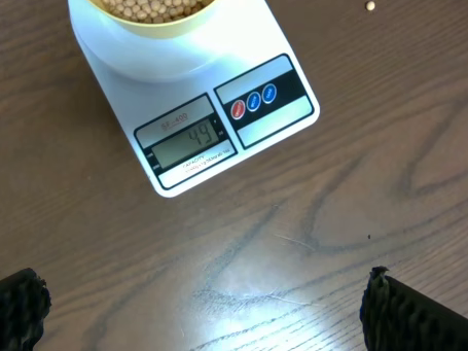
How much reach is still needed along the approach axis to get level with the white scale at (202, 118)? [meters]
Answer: 0.192 meters
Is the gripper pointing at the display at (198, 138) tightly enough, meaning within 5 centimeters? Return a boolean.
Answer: True
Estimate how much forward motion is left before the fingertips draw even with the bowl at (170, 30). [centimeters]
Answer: 17.5 centimeters
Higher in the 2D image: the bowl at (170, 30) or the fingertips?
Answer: The bowl at (170, 30)
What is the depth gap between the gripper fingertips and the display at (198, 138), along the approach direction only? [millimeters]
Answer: 185 millimeters
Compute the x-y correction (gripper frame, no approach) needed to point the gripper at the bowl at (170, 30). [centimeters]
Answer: Left by 2.6 centimeters, up by 6.2 centimeters
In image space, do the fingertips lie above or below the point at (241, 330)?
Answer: Above
